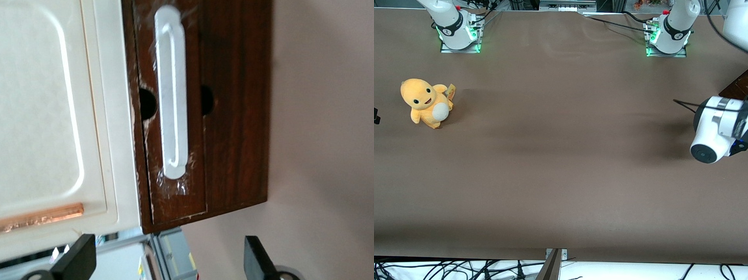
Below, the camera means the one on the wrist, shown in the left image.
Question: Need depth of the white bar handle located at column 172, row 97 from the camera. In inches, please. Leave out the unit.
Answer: 12.0

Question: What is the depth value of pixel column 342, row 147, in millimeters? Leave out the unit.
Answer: 284

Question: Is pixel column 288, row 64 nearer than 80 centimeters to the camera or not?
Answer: Yes.

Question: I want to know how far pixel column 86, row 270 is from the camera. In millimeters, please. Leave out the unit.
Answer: 132

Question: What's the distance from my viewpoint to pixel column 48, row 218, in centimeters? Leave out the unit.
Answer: 29.0

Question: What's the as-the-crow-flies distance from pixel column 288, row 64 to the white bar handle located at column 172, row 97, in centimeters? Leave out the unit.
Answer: 16.6

